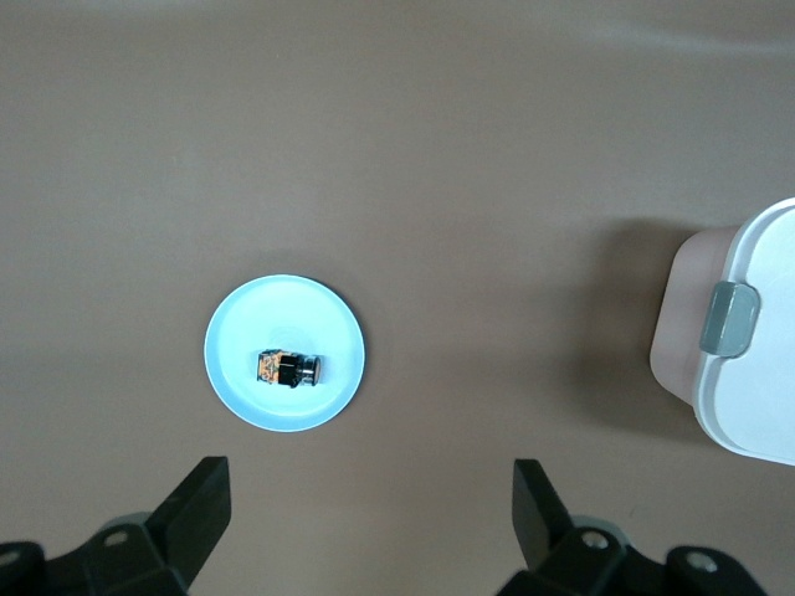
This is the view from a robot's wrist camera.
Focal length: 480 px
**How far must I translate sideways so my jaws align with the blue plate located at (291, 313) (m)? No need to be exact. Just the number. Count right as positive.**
-0.12

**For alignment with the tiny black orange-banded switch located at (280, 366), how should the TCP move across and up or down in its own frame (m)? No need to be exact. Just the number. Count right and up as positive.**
-0.13, -0.04

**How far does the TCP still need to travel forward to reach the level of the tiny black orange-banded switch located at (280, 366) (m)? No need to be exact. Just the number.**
0.38

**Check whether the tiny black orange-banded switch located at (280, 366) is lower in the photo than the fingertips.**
no

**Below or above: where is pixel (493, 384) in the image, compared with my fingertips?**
above

